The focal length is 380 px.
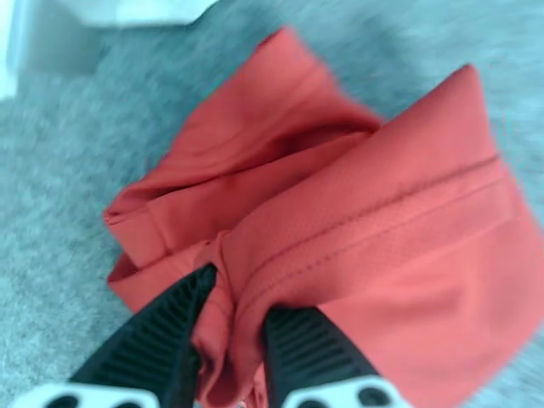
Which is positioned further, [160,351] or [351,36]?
[351,36]

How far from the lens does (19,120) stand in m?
0.20

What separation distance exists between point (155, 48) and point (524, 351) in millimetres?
233

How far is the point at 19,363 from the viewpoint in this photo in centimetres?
19.2

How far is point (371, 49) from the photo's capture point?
199 mm

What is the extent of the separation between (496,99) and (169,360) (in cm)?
19.6

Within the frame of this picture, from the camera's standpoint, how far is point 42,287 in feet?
0.64

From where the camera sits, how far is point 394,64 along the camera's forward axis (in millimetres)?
198

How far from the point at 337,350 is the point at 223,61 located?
0.15 metres

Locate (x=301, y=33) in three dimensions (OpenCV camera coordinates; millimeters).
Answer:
(18, -85, 198)

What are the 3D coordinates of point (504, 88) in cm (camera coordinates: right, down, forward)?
(12.0, -5.6, 19.5)

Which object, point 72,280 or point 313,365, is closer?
point 313,365

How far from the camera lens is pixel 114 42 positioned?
0.20m

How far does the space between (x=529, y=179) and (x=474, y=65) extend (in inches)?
2.52

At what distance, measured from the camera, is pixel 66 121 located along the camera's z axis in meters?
0.20

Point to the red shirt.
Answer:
(357, 213)

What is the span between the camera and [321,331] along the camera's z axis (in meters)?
0.09
